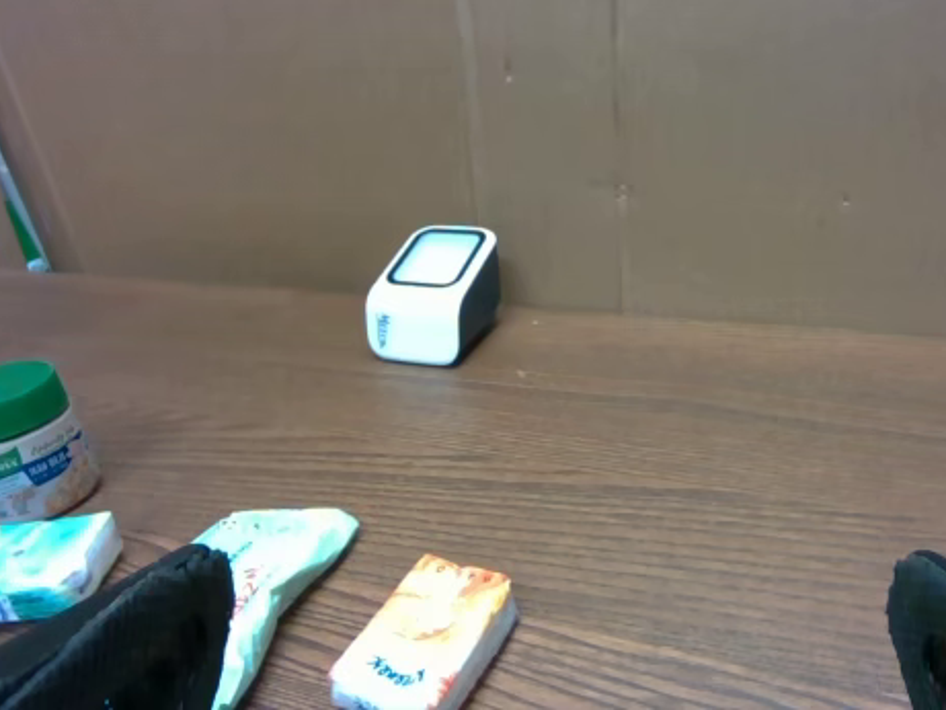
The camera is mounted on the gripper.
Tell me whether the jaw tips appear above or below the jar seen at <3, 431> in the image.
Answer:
Below.
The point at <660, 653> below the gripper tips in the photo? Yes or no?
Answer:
Yes.
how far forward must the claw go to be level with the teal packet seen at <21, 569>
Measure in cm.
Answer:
About 17.8 centimeters.
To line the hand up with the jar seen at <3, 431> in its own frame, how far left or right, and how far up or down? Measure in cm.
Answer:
Left 32.4 centimeters, then down 13.1 centimeters.
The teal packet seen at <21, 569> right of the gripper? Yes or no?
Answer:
No.
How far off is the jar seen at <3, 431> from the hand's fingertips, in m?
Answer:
About 0.425 meters.
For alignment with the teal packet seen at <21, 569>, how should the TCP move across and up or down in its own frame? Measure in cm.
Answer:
Left 27.8 centimeters, then down 17.1 centimeters.
